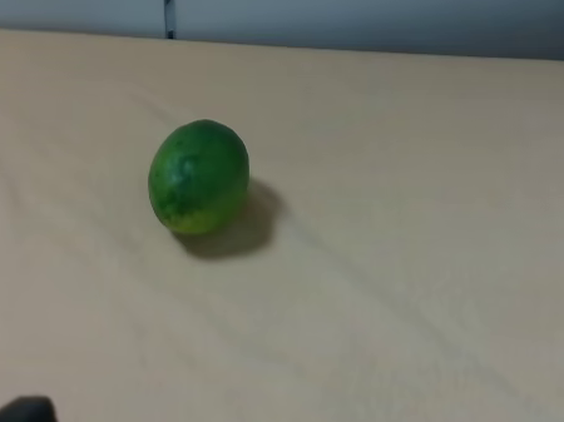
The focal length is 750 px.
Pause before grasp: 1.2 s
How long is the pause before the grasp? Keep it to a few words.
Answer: 1.2 s
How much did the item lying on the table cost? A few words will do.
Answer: Can't tell from the photo.
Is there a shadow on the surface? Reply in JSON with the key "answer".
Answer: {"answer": "yes"}
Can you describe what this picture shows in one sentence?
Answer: A single green lime sits on a plain beige surface, with a grey-blue background behind it and a bit of something dark at the lower left corner.
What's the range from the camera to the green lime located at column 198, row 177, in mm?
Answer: 452
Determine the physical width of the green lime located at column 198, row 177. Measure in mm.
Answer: 63
